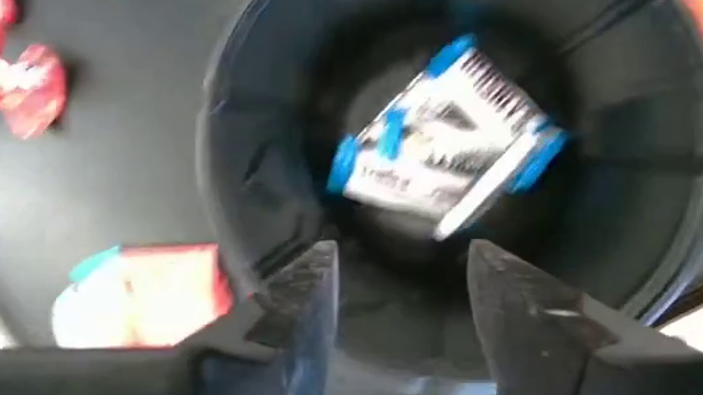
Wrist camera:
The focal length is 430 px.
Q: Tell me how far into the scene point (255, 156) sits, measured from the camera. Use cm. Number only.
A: 18.4
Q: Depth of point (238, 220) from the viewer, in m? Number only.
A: 0.162
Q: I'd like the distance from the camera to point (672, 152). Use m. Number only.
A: 0.148
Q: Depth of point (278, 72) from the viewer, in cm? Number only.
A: 19.0
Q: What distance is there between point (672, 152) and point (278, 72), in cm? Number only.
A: 15.7
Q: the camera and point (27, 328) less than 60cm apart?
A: yes
